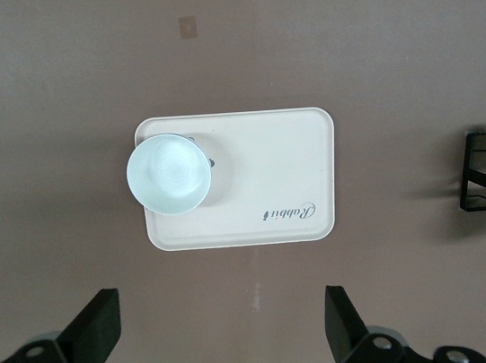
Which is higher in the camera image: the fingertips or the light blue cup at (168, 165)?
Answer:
the light blue cup at (168, 165)
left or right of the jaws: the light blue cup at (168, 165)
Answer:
left
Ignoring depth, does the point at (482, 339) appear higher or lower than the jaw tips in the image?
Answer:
lower
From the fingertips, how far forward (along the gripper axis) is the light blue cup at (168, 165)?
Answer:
37.0cm
